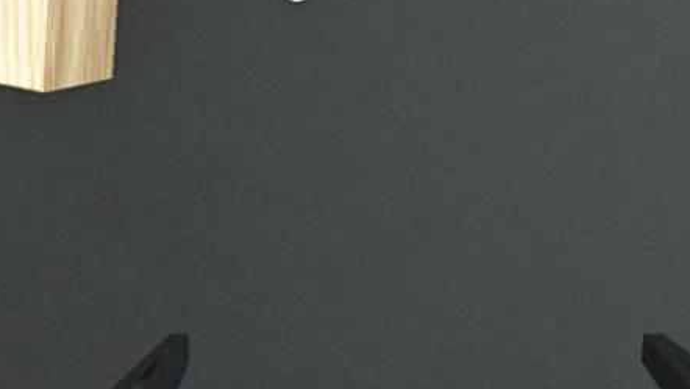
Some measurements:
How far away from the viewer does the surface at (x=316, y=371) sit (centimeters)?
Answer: approximately 40.0 cm
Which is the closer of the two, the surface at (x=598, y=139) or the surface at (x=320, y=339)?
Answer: the surface at (x=598, y=139)
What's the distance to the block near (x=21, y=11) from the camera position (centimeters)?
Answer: approximately 33.1 cm
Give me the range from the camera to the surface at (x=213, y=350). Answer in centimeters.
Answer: approximately 41.1 cm
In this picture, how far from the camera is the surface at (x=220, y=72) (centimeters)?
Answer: approximately 37.7 cm
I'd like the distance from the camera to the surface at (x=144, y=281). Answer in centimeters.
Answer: approximately 41.2 cm
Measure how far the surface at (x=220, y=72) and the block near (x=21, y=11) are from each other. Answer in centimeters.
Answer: approximately 8.5 cm
